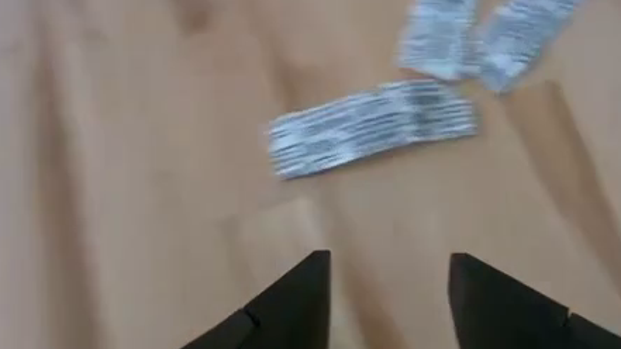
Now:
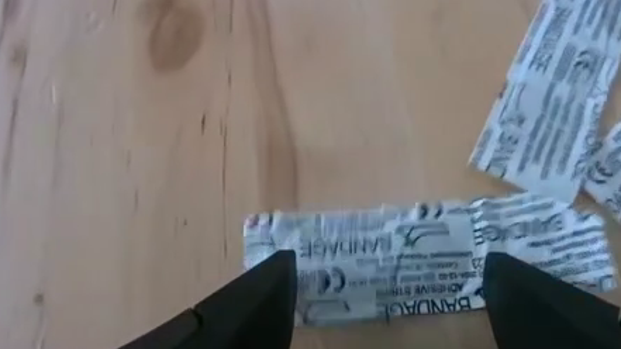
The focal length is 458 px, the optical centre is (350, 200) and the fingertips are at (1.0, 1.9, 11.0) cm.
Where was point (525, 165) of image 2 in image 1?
[428, 61]
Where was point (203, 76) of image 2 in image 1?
[221, 34]
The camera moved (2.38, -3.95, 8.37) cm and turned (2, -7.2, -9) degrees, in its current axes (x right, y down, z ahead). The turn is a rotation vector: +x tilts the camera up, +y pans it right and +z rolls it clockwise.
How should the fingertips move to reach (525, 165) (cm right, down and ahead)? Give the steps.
Match in image 1: (428, 61)
Lens distortion: small
Without the rotation = (428, 61) rotated by (-2, 7.2, 9) degrees = (508, 93)
Shift in y = 93 - 165 = -72 px
Pixels from centre = 93 - 200 = -107 px
Depth = (focal length · move down - pixels from centre · move ahead) / shift = (458 · (-3.95) - (-107) · 8.37) / (-72) = (-1809.1 - (-895.59)) / (-72) = -913.51 / (-72) = 12.7 cm
Right of the camera = (x - centre x) · depth / focal length = (525 - 350) · 12.7 / 458 = 4.9 cm
Down from the camera = (y - centre y) · depth / focal length = (165 - 200) · 12.7 / 458 = -1.0 cm
Offset = (right, down, depth) - fingertips = (4.9, -1.0, 12.7) - (1.0, 1.9, 11.0) = (3.9, -2.9, 1.7) cm
Between the fingers? no
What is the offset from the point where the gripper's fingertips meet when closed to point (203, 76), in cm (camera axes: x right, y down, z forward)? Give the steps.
Match in image 1: (221, 34)
Lens distortion: small
Without the rotation = (221, 34) rotated by (-2, 7.2, 9) degrees = (307, 42)
Shift in x = 307 - 203 = 104 px
Pixels from centre = 307 - 350 = -43 px
Depth = (focal length · move right - pixels from centre · move ahead) / shift = (458 · 2.38 - (-43) · 8.37) / 104 = (1090.04 - (-359.91)) / 104 = 1449.95 / 104 = 13.9 cm
Right of the camera = (x - centre x) · depth / focal length = (203 - 350) · 13.9 / 458 = -4.5 cm
Down from the camera = (y - centre y) · depth / focal length = (76 - 200) · 13.9 / 458 = -3.8 cm
Offset = (right, down, depth) - fingertips = (-4.5, -3.8, 13.9) - (1.0, 1.9, 11.0) = (-5.5, -5.7, 2.9) cm
Between the fingers? no
